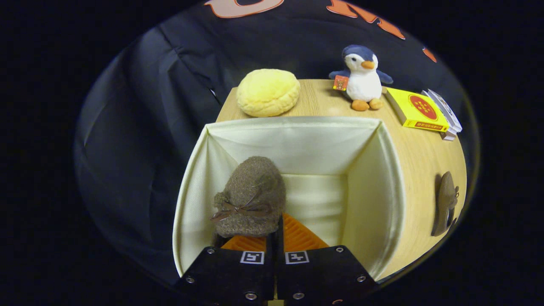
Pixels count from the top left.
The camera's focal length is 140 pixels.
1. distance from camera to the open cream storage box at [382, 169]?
Approx. 11.2 cm
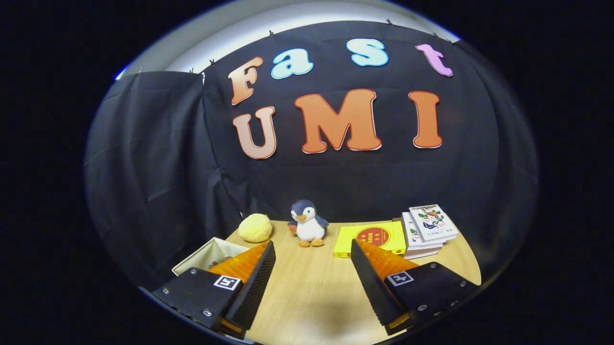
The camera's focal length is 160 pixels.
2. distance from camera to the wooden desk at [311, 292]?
Approx. 36.1 cm
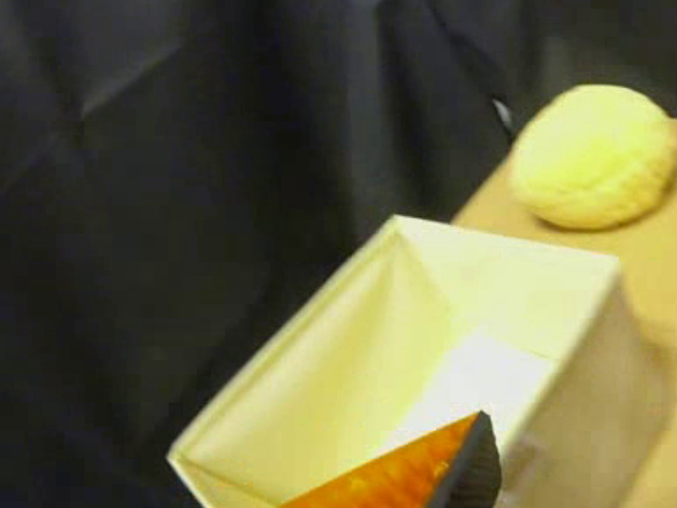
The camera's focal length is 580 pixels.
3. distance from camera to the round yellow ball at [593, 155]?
Approx. 45.1 cm
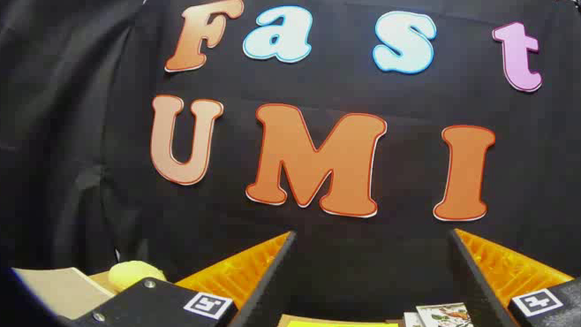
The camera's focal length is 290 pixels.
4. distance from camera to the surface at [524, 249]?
Approx. 62.2 cm
